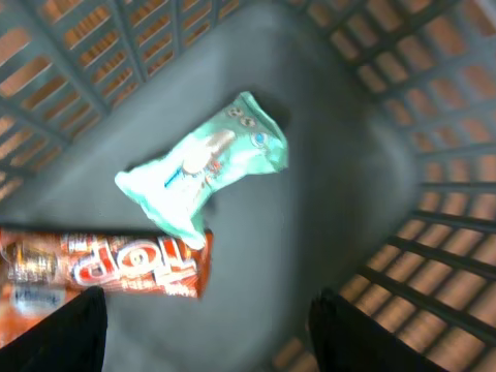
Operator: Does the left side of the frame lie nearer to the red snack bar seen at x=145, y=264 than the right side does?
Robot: yes
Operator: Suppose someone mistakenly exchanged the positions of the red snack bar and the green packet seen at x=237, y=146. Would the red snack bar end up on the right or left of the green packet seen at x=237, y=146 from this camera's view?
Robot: right
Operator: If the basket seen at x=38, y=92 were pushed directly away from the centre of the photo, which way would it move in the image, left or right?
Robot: left
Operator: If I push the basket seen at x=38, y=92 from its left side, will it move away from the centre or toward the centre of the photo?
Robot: toward the centre
